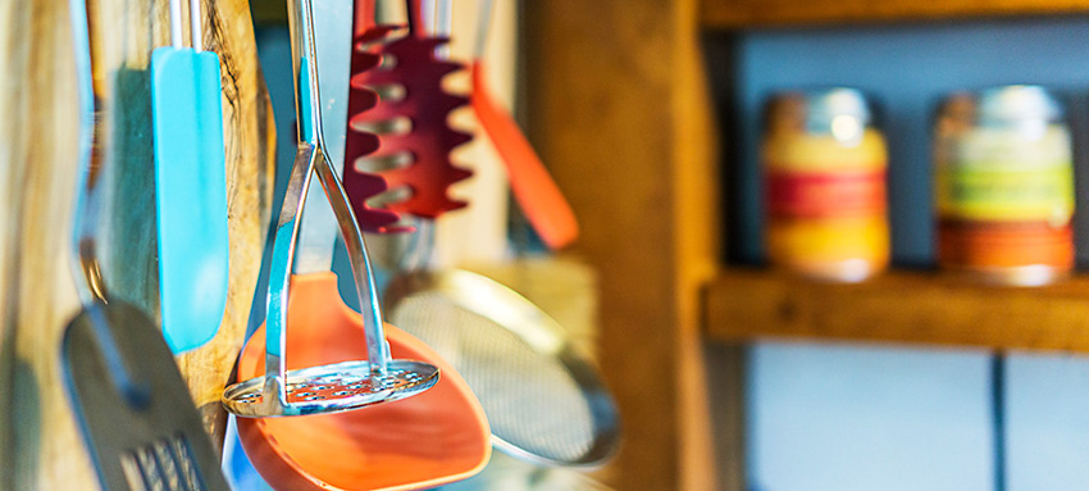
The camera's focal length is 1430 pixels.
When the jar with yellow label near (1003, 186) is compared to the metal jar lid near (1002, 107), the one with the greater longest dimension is the jar with yellow label.
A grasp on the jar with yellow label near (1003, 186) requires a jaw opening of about 0.099 meters.
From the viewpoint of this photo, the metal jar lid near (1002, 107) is 0.996 meters away.
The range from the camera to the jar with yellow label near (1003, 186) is 1.003 meters.
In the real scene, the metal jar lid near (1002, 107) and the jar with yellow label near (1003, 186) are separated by 0.056 meters, point to point.
